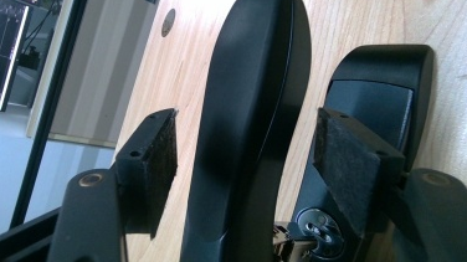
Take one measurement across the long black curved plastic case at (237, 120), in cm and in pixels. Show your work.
Physical size ≈ 3.2 cm
Opposite edges: (202, 114), (291, 130)
Size in pixels = √((291 − 202)² + (130 − 114)²) = 90 px
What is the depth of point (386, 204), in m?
0.070
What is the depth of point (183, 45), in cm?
38.3
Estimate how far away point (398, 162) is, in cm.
6.7
